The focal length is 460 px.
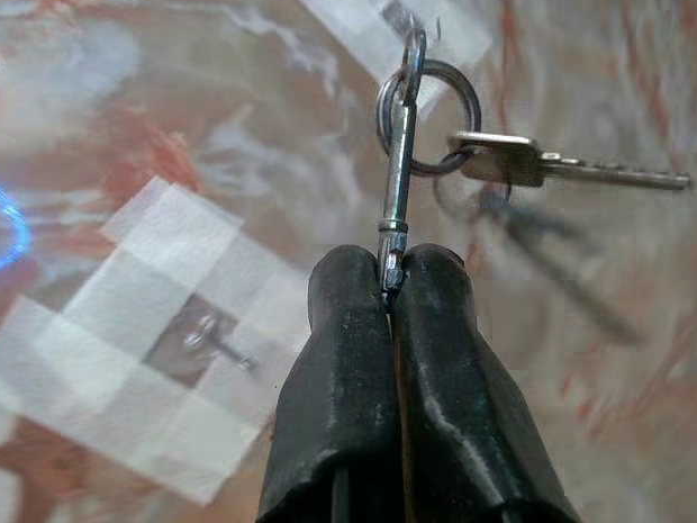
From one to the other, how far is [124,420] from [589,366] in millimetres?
268

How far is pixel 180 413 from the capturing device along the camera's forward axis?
188 mm

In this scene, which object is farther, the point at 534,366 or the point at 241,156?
the point at 534,366

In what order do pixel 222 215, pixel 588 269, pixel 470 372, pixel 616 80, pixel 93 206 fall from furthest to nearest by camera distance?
pixel 616 80, pixel 588 269, pixel 222 215, pixel 93 206, pixel 470 372

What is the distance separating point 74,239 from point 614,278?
32.7cm

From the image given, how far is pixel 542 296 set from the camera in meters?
0.282

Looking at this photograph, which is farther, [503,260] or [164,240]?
[503,260]

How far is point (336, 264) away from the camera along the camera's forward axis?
9.5 centimetres

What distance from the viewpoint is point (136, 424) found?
0.593 feet

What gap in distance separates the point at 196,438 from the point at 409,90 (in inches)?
6.28

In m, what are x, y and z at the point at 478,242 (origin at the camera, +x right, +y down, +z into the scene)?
(0.076, -0.011, 0.267)

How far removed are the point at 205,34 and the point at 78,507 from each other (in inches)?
8.29

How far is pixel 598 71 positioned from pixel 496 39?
0.110m

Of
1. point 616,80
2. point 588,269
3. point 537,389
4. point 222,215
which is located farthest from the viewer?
point 616,80

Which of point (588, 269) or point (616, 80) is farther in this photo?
point (616, 80)

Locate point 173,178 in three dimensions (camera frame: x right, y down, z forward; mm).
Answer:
(-77, -37, 202)

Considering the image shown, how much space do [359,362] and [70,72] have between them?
0.198 m

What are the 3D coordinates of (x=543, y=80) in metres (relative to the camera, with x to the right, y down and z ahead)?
(0.141, -0.130, 0.327)

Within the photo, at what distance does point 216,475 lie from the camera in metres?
0.190

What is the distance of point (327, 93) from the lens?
244 mm

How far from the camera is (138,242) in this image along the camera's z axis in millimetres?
191

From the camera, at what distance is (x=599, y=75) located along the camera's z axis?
1.181 ft

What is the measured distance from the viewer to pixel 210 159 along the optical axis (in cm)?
21.1
